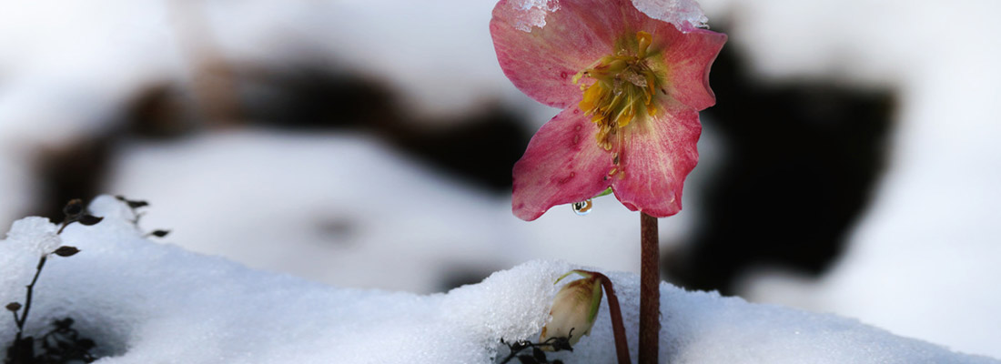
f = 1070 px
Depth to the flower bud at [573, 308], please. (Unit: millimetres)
271 mm
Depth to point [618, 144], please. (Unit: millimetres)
272 mm
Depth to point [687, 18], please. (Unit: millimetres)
248 mm
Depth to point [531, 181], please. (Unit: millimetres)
278 mm
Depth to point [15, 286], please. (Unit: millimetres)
304 mm
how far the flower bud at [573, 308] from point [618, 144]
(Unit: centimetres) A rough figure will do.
4 cm
